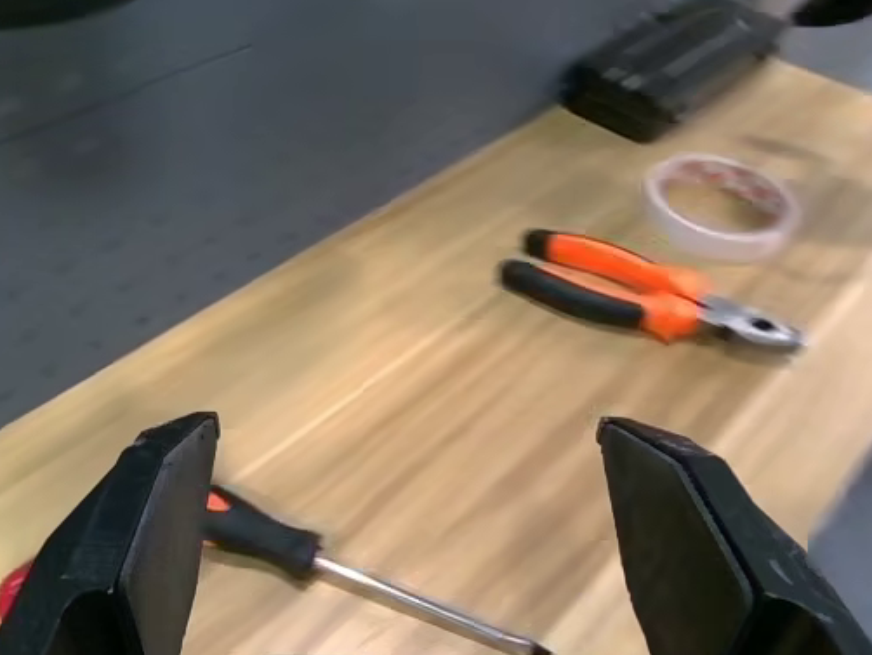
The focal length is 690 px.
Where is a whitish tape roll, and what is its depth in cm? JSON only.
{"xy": [693, 167], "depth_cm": 45.5}
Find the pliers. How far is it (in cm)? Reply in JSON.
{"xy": [669, 304], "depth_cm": 35.1}
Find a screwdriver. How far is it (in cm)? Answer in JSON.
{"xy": [242, 530], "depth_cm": 27.0}
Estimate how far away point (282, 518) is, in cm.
29.2
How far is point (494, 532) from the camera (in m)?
0.288
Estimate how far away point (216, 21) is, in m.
0.280
